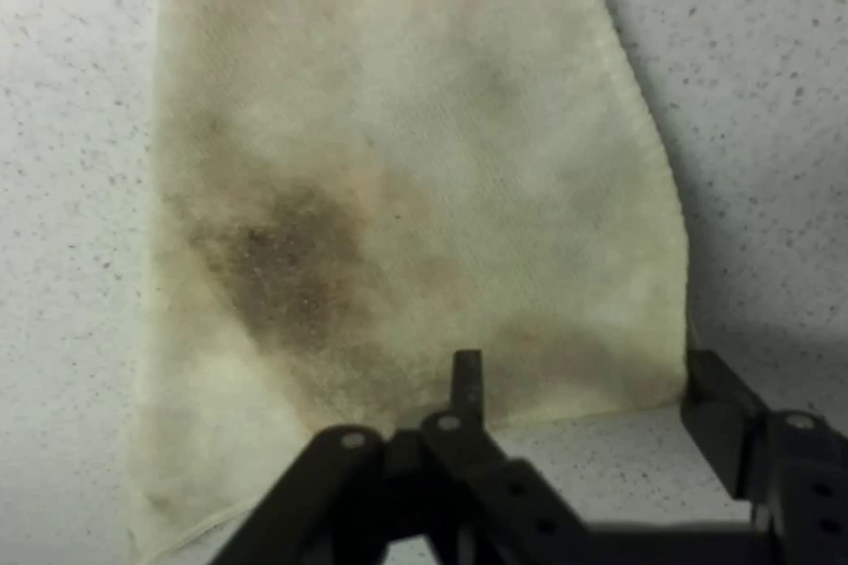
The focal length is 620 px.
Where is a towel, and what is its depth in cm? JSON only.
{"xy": [415, 205], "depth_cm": 19.9}
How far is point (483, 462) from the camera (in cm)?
10.6
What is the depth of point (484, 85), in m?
0.18
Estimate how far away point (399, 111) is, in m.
0.19
